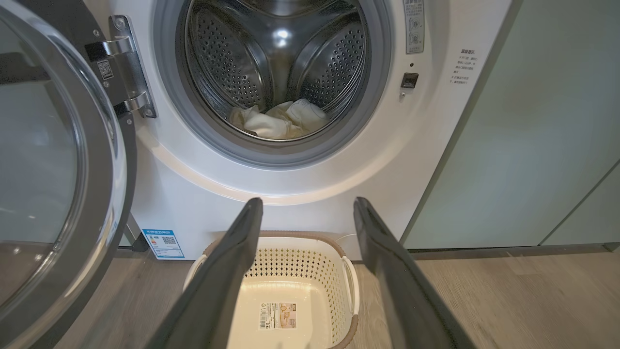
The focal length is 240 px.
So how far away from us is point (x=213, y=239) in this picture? approx. 52.9 cm
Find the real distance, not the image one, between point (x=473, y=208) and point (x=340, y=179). approx. 30.5 cm
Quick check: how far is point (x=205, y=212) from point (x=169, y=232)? approx. 11.8 cm
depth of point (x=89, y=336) approx. 46.5 cm
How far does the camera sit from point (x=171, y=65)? approx. 31.4 cm
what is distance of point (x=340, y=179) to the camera approx. 44.9 cm
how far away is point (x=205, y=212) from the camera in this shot approx. 47.4 cm
